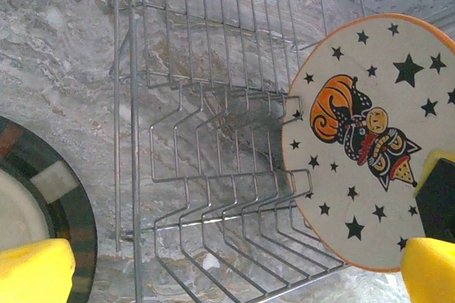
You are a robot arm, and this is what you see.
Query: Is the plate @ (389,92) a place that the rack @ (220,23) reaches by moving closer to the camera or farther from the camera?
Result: closer
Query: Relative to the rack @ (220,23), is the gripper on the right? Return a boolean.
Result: true
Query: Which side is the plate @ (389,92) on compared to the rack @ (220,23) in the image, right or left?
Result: right
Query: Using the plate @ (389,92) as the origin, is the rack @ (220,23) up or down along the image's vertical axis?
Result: up
